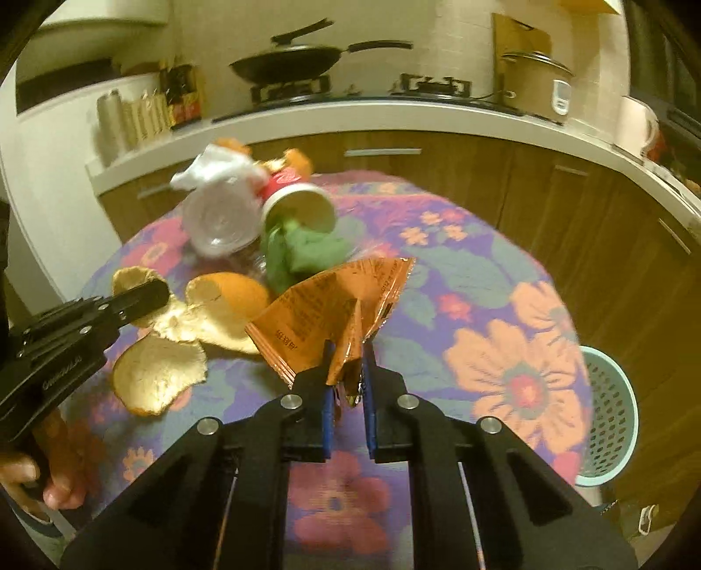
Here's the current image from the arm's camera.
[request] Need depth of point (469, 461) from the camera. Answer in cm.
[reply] 6.2 cm
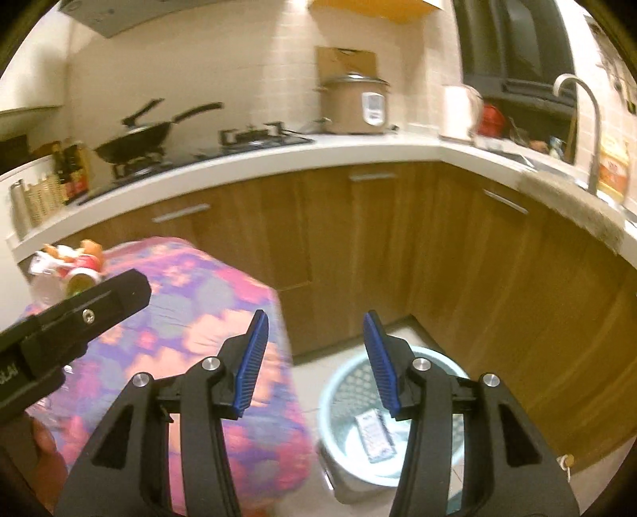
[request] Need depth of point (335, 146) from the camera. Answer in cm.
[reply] 54.2 cm
